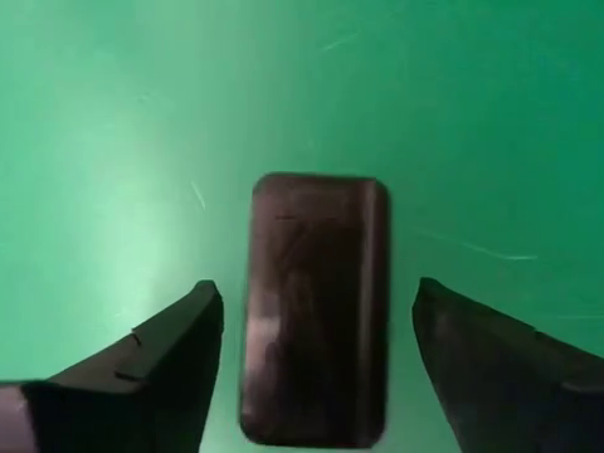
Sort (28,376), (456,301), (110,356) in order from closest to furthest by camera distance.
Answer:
(110,356) → (456,301) → (28,376)

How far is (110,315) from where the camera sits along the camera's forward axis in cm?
16.0

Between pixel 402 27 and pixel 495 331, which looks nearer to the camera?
pixel 495 331

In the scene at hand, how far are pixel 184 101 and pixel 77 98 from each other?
0.046 meters

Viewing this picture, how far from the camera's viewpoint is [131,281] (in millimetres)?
162

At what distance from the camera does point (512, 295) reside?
179mm

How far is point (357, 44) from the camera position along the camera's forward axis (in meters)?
0.186

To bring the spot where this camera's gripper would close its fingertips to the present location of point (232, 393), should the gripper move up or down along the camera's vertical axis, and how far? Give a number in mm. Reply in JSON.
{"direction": "down", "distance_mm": 47}

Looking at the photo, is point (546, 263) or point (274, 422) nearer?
point (274, 422)

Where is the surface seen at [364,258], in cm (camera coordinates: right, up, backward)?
(1.3, -0.7, -8.7)

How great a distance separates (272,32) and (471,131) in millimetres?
100

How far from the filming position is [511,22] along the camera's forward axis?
196 mm

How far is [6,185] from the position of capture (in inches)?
6.39

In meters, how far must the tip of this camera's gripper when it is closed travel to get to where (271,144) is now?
0.089

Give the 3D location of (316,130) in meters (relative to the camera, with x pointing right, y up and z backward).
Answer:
(0.006, 0.042, -0.180)

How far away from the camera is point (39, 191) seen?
0.163m

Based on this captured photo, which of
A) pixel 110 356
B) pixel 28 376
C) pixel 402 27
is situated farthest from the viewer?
pixel 402 27

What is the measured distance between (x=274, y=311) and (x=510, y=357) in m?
0.043

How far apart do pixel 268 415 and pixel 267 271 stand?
0.029m

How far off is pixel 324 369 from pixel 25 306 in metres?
0.137

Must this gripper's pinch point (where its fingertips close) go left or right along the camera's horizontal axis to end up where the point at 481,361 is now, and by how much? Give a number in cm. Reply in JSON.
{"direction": "right", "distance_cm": 2.9}

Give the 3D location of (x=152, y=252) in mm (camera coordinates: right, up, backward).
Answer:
(-62, -11, -165)

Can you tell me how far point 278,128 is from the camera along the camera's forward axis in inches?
7.00

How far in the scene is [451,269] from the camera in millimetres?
177

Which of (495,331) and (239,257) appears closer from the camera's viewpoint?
(495,331)

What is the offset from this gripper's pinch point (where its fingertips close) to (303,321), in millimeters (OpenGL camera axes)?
(-4, 1, 26)

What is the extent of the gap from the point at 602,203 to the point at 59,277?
237mm
